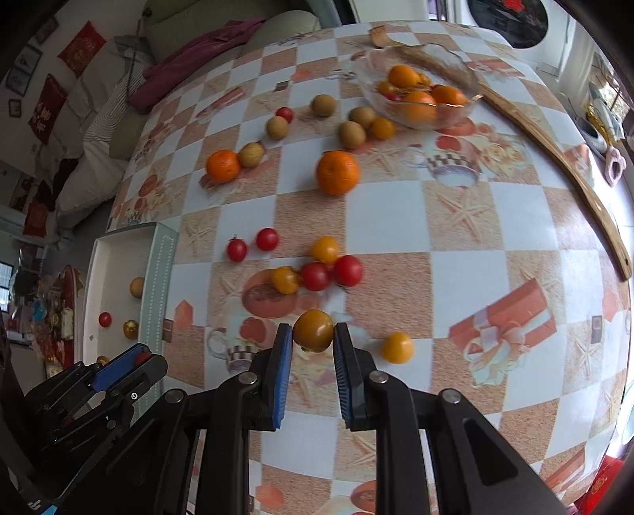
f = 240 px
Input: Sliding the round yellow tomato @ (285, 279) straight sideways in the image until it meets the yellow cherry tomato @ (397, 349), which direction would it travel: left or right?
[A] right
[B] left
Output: A
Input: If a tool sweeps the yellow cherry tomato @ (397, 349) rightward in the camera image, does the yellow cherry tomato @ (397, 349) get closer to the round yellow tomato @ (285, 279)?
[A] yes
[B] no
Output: B
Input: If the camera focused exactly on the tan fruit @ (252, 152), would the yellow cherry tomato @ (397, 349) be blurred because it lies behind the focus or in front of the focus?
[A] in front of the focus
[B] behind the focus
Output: A
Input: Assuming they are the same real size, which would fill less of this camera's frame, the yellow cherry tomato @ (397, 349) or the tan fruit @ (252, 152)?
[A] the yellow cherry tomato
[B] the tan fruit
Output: B
